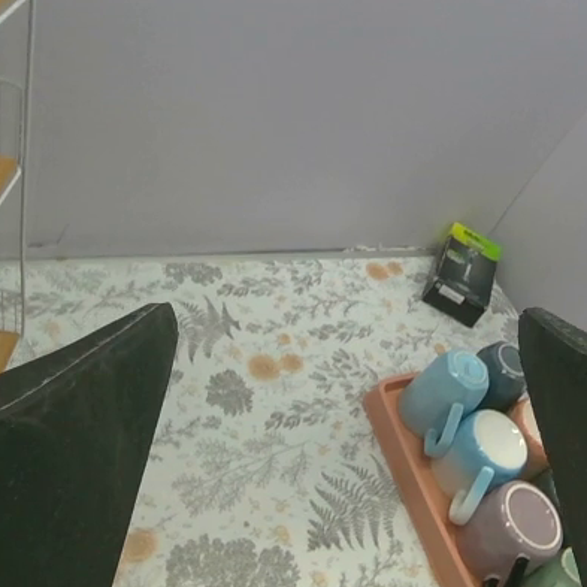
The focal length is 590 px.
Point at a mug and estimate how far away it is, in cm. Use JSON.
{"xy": [484, 459], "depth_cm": 65.4}
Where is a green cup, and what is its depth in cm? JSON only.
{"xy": [560, 569], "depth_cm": 61.3}
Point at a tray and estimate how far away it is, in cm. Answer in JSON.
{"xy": [427, 504], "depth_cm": 66.3}
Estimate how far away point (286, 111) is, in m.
0.734
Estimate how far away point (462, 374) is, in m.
0.696
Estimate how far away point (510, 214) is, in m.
1.106
